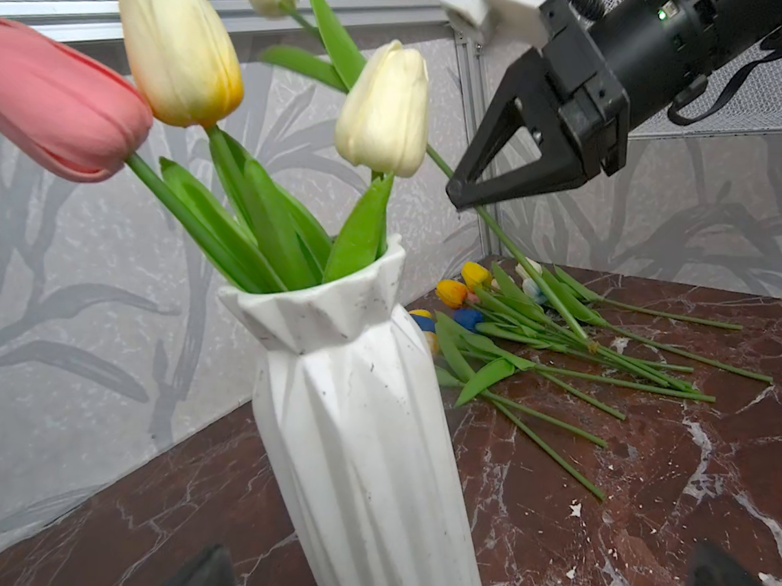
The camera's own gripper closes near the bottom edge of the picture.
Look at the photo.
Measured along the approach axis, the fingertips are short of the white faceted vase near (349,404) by 8 centimetres.
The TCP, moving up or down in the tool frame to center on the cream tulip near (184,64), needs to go 9 centimetres up.
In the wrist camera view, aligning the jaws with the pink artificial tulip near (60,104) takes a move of 11 centimetres left and 8 centimetres up.
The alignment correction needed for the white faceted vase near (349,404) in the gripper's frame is 4 centimetres left and 2 centimetres down.
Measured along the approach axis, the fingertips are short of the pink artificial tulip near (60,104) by 8 centimetres.
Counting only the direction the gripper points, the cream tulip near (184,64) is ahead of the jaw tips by 10 centimetres.
